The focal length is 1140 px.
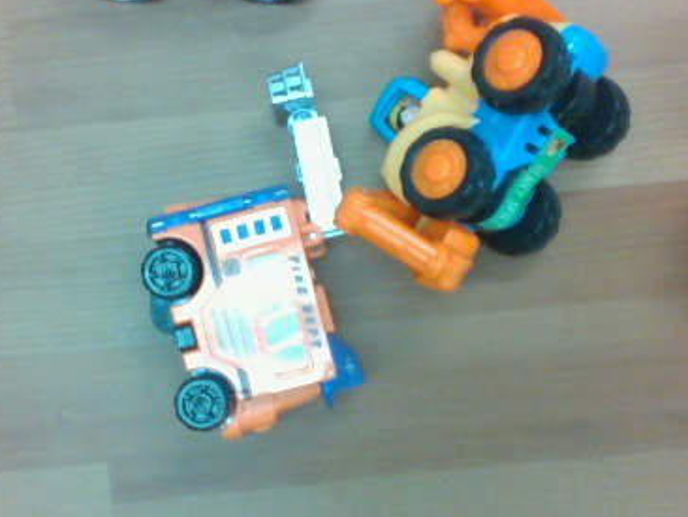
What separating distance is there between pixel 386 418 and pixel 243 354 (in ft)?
0.223

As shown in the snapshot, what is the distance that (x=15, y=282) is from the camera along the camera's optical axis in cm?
43.1

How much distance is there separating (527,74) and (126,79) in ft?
0.526

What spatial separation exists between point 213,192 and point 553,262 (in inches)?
5.20

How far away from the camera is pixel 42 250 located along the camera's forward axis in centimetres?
43.2

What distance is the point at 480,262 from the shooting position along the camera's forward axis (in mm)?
437

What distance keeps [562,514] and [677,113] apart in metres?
0.157

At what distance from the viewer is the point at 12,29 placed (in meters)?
0.437

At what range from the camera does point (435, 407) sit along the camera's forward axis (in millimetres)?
433

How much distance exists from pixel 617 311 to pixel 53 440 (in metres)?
0.219

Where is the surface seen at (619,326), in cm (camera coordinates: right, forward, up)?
(10.3, 43.7, -2.6)

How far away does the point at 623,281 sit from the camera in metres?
0.438

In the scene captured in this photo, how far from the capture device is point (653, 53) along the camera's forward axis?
0.445m

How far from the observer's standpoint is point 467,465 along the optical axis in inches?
16.99

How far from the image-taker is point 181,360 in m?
0.431

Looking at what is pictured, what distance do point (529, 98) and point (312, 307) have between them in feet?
0.337

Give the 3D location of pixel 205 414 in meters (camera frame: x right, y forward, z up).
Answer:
(-0.046, 0.377, -0.052)

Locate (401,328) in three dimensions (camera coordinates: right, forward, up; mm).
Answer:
(22, 434, -27)
